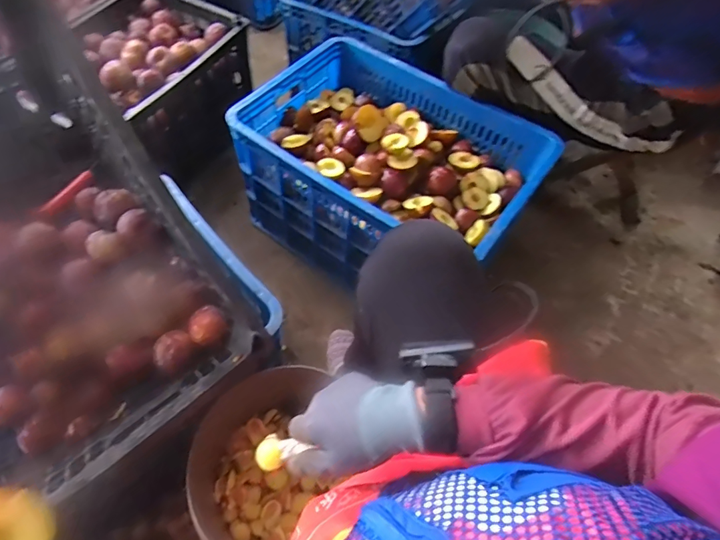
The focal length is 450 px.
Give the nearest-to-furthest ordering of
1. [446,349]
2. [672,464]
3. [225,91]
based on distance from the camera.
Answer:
[672,464] → [446,349] → [225,91]

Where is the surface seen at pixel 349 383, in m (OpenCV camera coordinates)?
(-0.010, 0.104, 0.411)

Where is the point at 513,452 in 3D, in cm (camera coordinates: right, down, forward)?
(11.5, 13.8, 34.9)

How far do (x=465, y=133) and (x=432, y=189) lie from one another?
173mm

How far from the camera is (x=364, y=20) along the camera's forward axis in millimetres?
1034

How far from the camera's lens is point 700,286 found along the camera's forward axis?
40.10 inches

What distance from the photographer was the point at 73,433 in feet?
1.824

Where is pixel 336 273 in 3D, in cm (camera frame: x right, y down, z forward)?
(-5.4, 0.7, 98.3)

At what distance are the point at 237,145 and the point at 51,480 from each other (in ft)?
2.077

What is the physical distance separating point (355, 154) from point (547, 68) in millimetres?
362

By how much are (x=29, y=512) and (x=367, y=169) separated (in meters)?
0.709

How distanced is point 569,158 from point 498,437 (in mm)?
1047

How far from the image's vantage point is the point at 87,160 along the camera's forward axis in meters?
0.653

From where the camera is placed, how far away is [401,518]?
0.283 m

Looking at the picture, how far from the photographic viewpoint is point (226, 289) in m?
0.660

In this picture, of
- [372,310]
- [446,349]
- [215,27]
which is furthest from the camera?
[215,27]

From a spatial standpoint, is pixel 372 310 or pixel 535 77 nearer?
pixel 372 310

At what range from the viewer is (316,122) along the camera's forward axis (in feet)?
3.153

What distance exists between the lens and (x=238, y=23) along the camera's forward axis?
1.022 metres

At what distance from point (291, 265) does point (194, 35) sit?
638mm

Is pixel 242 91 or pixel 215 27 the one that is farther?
pixel 242 91

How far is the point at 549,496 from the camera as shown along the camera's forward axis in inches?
10.52

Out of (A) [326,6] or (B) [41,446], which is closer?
(B) [41,446]
